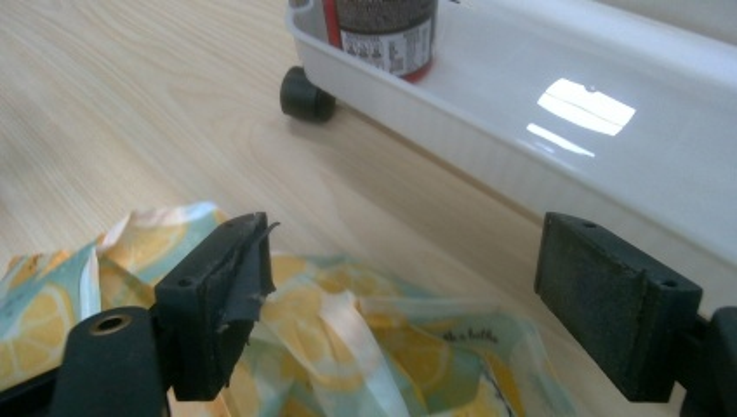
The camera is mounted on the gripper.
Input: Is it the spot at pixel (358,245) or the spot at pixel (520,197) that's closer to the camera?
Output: Measured from the camera, the closer of the spot at pixel (358,245) and the spot at pixel (520,197) is the spot at pixel (520,197).
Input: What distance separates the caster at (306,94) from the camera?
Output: The range from the camera to the caster at (306,94) is 24.9 cm.
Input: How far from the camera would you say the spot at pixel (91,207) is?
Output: The spot at pixel (91,207) has a depth from the camera of 24.4 cm.
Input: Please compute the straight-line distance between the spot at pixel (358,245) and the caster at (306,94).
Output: The distance of the spot at pixel (358,245) from the caster at (306,94) is about 10.7 cm.
